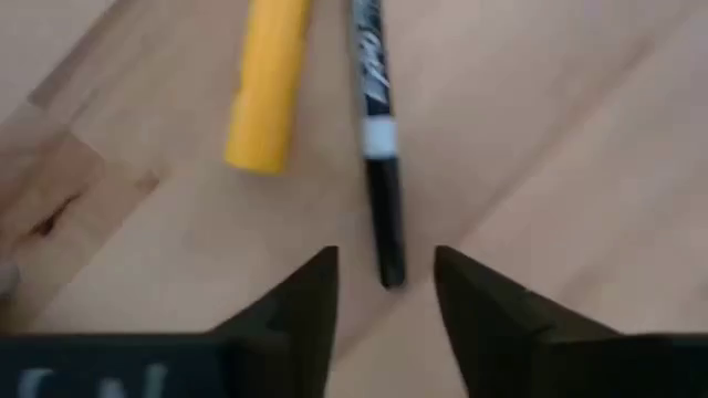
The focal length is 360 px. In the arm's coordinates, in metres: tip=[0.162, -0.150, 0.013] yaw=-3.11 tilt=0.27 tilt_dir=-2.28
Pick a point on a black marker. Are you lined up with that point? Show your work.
Black marker: at (378, 166)
Spot straight below the gripper: (377, 249)
Gap right in the picture ~ 0.000 m
Gap up in the picture ~ 0.029 m
Picture right, in the arm's axes = (cos(yaw), sin(yaw)) = (cos(-3.11), sin(-3.11)) = (-1.000, -0.032)
Picture up, in the arm's axes = (-sin(yaw), cos(yaw)) = (0.032, -1.000)
Move = gap right * picture right + gap up * picture up = 0.000 * (-1.000, -0.032) + 0.029 * (0.032, -1.000) = (0.001, -0.029) m
New position = tip + move = (0.162, -0.150) + (0.001, -0.029) = (0.163, -0.179) m
Distance to move = sqrt(0.001**2 + (-0.029)**2) = 0.029 m
Lined up (within 0.02 m)? 0.029 >= 0.02, so no
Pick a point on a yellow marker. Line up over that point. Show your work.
Yellow marker: at (268, 88)
Spot straight below the gripper: (377, 249)
Gap right in the picture ~ -0.034 m
Gap up in the picture ~ 0.053 m
Picture right, in the arm's axes = (cos(yaw), sin(yaw)) = (cos(-3.11), sin(-3.11)) = (-1.000, -0.032)
Picture up, in the arm's axes = (-sin(yaw), cos(yaw)) = (0.032, -1.000)
Move = gap right * picture right + gap up * picture up = -0.034 * (-1.000, -0.032) + 0.053 * (0.032, -1.000) = (0.036, -0.052) m
New position = tip + move = (0.162, -0.150) + (0.036, -0.052) = (0.198, -0.202) m
Distance to move = sqrt(0.036**2 + (-0.052)**2) = 0.063 m
Already lined up (within 0.02 m)? 0.063 >= 0.02, so no
